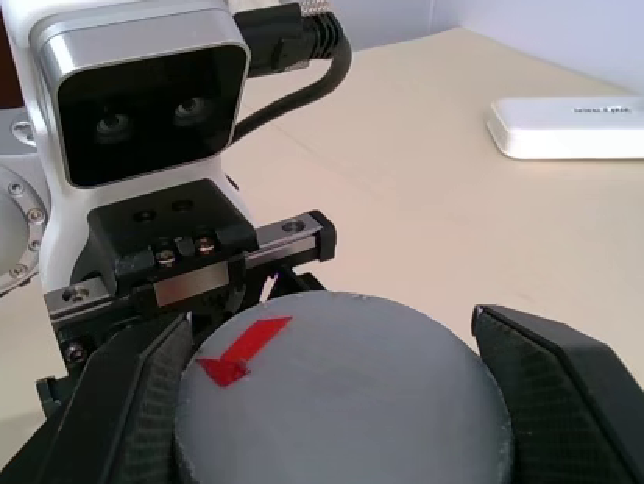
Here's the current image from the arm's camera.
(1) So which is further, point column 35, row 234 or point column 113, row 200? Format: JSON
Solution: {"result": "point column 35, row 234"}
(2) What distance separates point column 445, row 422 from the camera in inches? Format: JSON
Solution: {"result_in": 3.3}
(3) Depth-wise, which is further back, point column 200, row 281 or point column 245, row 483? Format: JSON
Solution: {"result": "point column 200, row 281"}
